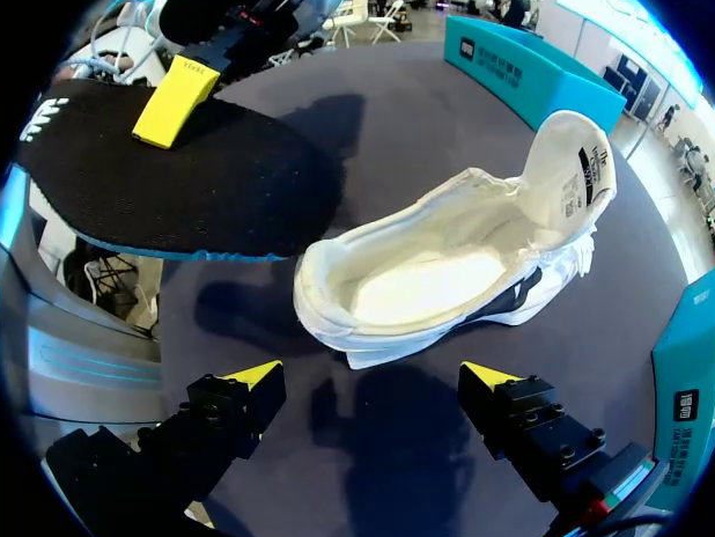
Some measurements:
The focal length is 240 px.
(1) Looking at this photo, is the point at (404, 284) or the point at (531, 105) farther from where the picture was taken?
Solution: the point at (531, 105)
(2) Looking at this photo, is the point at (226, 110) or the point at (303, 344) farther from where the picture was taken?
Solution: the point at (303, 344)
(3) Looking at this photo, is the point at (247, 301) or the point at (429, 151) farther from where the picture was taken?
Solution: the point at (429, 151)
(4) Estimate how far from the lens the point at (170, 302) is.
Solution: 254 mm
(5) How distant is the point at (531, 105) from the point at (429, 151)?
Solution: 240 mm
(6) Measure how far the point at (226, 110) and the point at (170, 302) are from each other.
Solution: 273 mm
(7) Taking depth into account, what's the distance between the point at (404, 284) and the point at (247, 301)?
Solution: 163 mm
